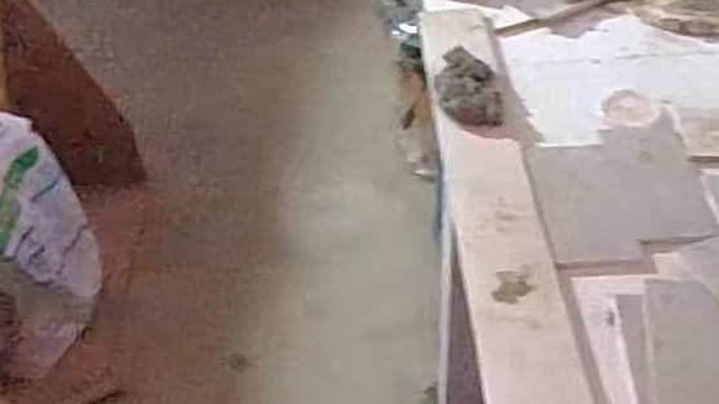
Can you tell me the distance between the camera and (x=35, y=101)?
2163 millimetres

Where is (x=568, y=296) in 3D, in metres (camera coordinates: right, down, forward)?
(0.227, 0.102, 0.877)

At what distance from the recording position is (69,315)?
1.891 m

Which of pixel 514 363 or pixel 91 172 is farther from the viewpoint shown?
pixel 91 172

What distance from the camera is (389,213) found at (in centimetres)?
203.7

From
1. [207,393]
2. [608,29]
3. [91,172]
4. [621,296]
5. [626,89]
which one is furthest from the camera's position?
[91,172]

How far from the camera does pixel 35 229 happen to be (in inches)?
68.71

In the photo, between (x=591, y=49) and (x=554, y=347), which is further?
(x=591, y=49)

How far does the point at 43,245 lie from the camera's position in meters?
1.769

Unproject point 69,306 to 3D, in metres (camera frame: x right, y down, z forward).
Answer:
(-0.666, 0.241, 1.887)

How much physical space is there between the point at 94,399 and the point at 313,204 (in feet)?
2.291

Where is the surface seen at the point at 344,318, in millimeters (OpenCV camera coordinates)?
(-37, 285, 1993)

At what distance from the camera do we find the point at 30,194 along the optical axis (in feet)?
5.654

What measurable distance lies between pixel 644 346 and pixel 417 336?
1182 millimetres

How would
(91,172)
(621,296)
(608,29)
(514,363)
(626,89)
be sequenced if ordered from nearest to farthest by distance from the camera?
(514,363) → (621,296) → (626,89) → (608,29) → (91,172)

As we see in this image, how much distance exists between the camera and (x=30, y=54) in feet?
6.929

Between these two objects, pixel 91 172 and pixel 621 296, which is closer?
pixel 621 296

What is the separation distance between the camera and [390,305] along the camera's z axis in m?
2.000

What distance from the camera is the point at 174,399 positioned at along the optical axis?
6.444 feet

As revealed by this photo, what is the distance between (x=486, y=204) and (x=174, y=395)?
1.253 m

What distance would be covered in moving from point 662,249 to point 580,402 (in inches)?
9.24

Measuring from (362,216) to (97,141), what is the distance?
0.853 meters

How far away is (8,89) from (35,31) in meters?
0.162
